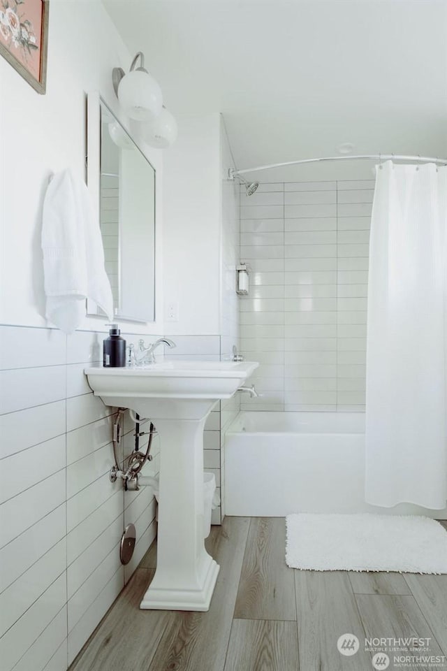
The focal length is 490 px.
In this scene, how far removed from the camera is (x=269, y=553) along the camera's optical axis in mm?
2359

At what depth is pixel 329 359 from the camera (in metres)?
3.96

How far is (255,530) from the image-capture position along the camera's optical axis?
104 inches

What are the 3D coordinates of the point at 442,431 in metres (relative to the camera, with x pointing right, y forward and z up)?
(1.13, 2.54, -0.49)

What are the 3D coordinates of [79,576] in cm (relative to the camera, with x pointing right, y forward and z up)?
(-47, 161, -78)

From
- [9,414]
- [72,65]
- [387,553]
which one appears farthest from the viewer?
[387,553]

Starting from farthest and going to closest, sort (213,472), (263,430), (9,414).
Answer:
1. (263,430)
2. (213,472)
3. (9,414)

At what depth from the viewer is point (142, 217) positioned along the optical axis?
96.5 inches

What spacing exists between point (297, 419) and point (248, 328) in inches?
32.2

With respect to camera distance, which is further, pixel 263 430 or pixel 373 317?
pixel 263 430

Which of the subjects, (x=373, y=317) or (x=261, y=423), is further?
(x=261, y=423)

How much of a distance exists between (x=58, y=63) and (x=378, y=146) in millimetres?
2308

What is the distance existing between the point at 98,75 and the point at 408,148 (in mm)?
2229

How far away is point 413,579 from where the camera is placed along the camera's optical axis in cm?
210

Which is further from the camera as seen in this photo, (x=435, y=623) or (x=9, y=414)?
(x=435, y=623)

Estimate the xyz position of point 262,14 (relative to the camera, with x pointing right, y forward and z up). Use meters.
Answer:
(0.16, 1.97, 1.28)

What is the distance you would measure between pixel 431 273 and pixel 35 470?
6.97 feet

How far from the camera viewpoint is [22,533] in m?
1.27

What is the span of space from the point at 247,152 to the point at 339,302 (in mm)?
1385

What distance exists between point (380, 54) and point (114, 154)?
1279 millimetres

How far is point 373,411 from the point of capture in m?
2.58

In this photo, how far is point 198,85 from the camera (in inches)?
98.4

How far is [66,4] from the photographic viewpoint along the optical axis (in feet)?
5.36
